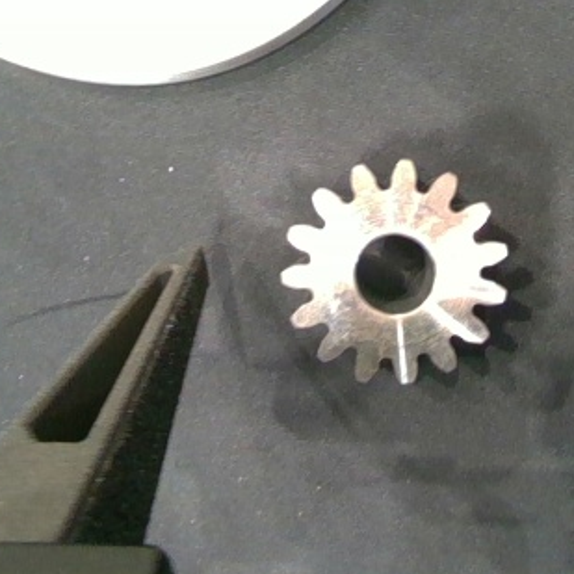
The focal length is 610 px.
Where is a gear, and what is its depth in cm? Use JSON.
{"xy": [398, 326], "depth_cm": 11.5}
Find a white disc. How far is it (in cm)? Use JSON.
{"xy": [112, 17], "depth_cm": 12.3}
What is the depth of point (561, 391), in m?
0.140
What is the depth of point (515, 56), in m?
0.129
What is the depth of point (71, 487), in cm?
6.9
